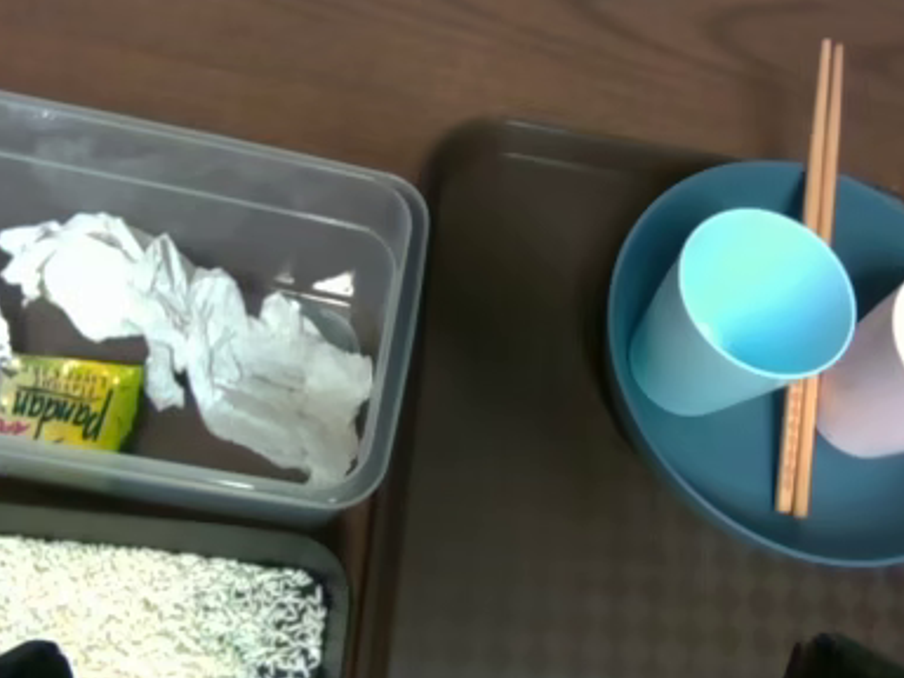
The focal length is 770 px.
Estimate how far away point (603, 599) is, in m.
0.348
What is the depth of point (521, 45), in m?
0.453
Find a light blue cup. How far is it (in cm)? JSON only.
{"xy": [747, 323], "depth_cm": 36.1}
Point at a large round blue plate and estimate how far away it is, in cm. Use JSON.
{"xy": [900, 502], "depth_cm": 36.1}
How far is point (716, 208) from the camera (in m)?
0.384
